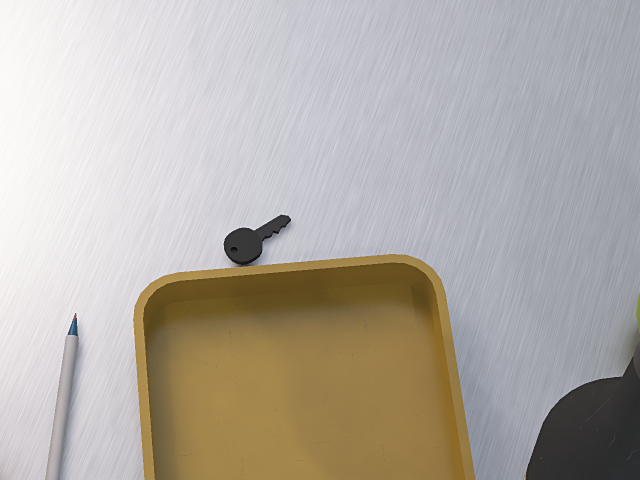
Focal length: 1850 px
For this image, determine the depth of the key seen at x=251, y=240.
About 1.014 m from the camera.

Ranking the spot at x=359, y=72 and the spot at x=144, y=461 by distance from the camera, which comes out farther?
My answer is the spot at x=359, y=72.

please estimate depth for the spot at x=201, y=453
Depth: 0.954 m.

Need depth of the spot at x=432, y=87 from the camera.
That's 1.069 m.

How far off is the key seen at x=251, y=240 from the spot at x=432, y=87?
Straight line: 0.146 m.

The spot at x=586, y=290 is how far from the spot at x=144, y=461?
Somewhere around 0.261 m.

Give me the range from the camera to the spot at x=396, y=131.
I'd estimate 1.054 m.

